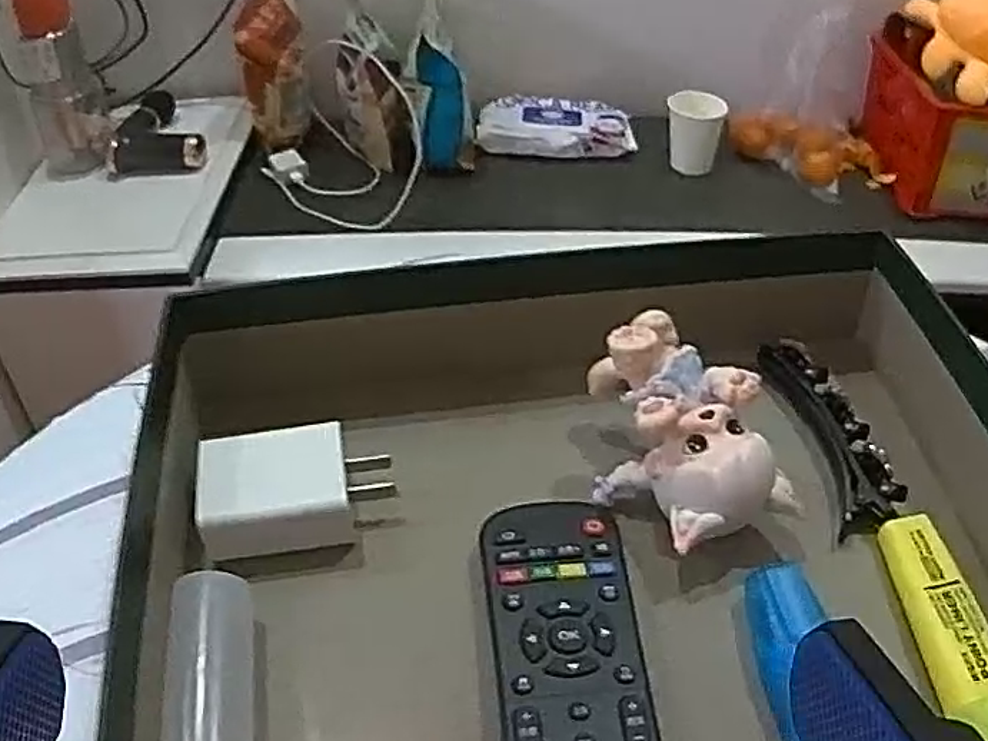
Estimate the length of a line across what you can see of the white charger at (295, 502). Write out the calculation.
Physical size ≈ 4.2 cm
Opposite edges: (284, 428), (302, 549)
Apparent size = √((302 − 284)² + (549 − 428)²) = 122 px
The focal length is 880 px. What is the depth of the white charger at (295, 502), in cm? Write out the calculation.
Depth = focal length × physical size ÷ apparent size = 880 × 4.2 ÷ 122 = 30.3 cm
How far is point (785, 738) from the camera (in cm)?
22.3
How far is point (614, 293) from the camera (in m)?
0.316
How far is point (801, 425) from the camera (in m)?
0.314
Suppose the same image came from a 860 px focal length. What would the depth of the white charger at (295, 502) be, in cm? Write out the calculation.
Depth = focal length × physical size ÷ apparent size = 860 × 4.2 ÷ 122 = 29.6 cm
